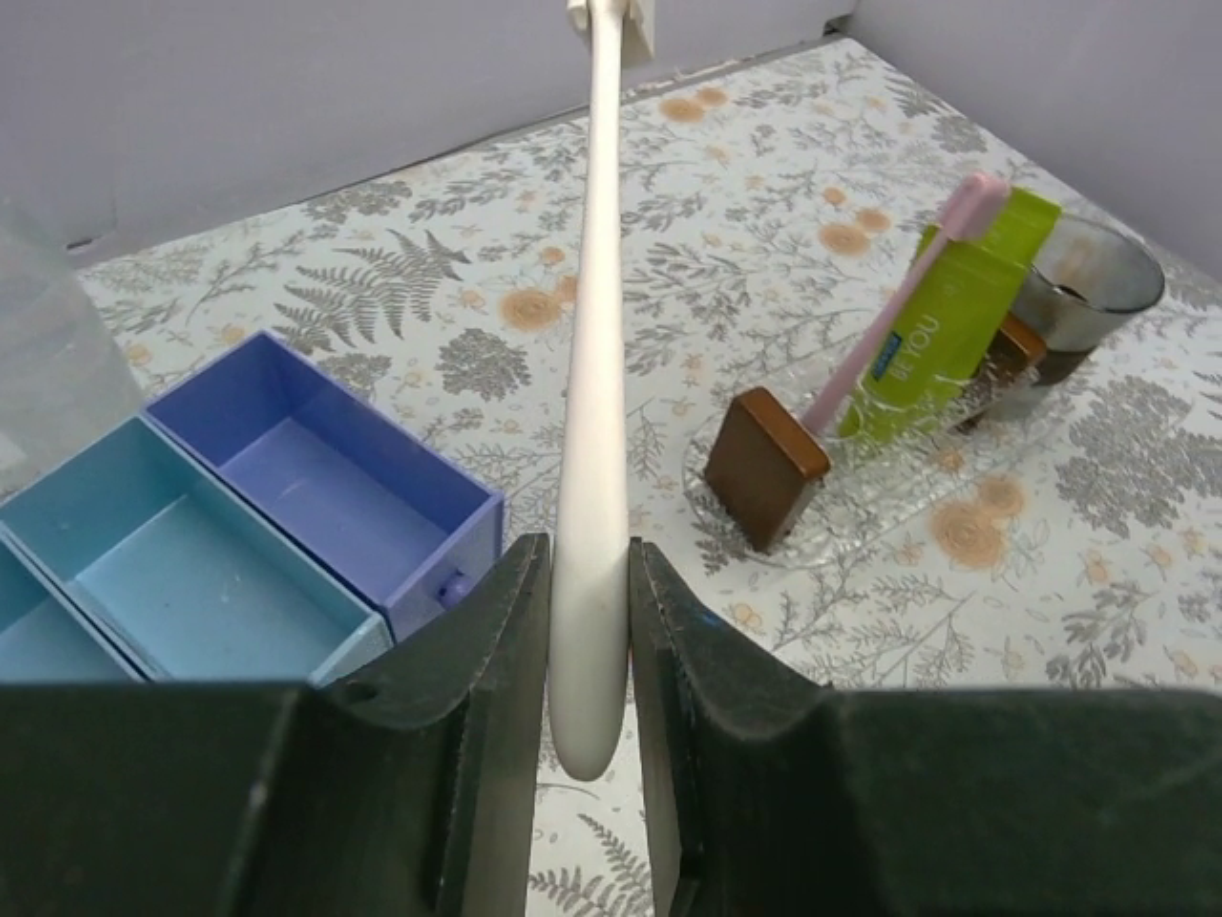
The brown block @ <766, 469> is approximately 6.2 centimetres in width.
The depth of the pink toothbrush @ <969, 211> is 31.7 centimetres.
The distance from the camera to the brown block @ <766, 469> comes out to 38.2 centimetres.
